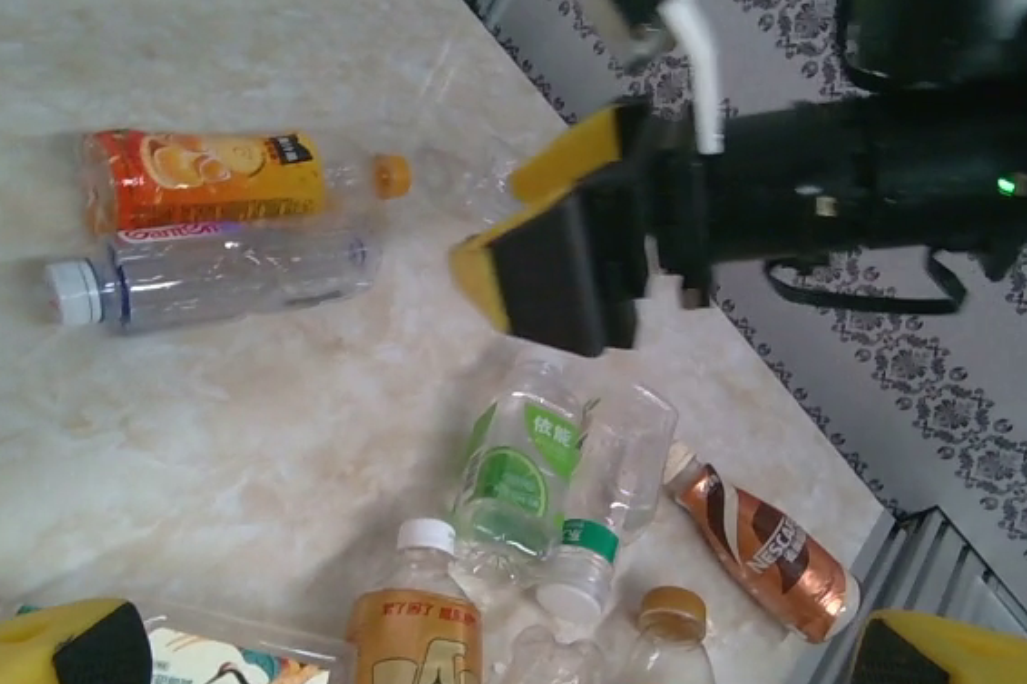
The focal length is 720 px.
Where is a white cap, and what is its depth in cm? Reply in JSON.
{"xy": [73, 282], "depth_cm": 34.5}
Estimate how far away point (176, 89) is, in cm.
49.5
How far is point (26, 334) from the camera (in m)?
0.363
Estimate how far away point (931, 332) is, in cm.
64.5
